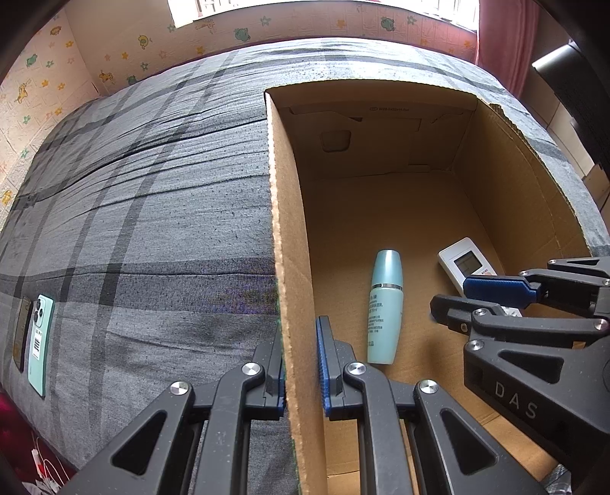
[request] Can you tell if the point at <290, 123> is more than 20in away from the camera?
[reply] no
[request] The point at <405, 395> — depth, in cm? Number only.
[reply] 6.7
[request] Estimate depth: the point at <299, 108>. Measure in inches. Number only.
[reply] 6.6
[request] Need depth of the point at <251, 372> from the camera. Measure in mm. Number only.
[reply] 76
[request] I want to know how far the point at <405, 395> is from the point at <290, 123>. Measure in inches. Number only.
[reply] 8.2
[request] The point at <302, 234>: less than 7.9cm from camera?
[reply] no
